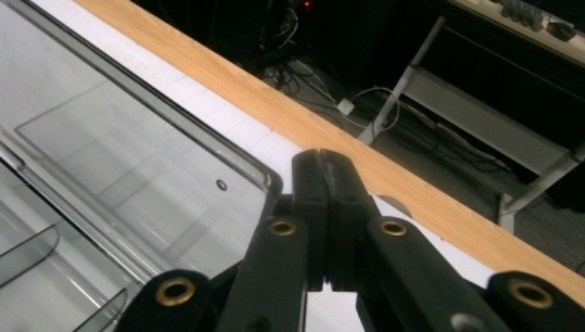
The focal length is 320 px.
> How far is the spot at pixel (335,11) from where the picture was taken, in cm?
161.6
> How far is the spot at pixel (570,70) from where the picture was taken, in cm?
76.5
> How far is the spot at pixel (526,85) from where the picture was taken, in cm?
126.1
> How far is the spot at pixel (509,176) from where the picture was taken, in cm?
174.8
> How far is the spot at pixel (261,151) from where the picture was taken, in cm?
31.9
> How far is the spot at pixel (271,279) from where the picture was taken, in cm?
5.7
